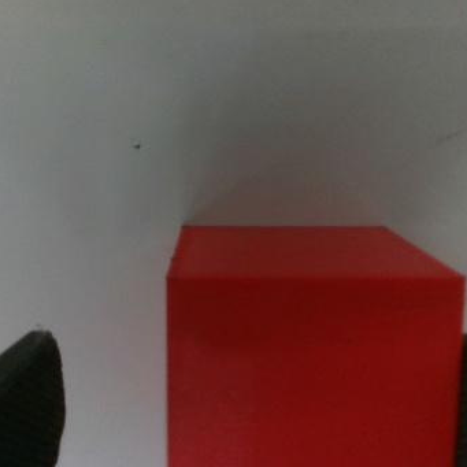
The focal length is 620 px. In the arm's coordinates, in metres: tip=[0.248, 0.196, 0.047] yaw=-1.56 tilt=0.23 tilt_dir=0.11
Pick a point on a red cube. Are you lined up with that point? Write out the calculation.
Red cube: pixel (311, 344)
Where the gripper would land: (251, 384)
Gap right in the picture ≈ 0.010 m
Gap up in the picture ≈ 0.011 m
Picture right, in the arm's axes = (cos(yaw), sin(yaw)) = (cos(-1.56), sin(-1.56)) = (0.011, -1.000)
Picture up, in the arm's axes = (-sin(yaw), cos(yaw)) = (1.000, 0.011)
Move = gap right × picture right + gap up × picture up = 0.010 × (0.011, -1.000) + 0.011 × (1.000, 0.011) = (0.011, -0.010) m
New position = tip + move = (0.248, 0.196) + (0.011, -0.010) = (0.259, 0.186) m
Length of the move = √(0.011² + (-0.010)²) = 0.015 m
Lined up (within 0.02 m)? 0.015 < 0.02, so yes
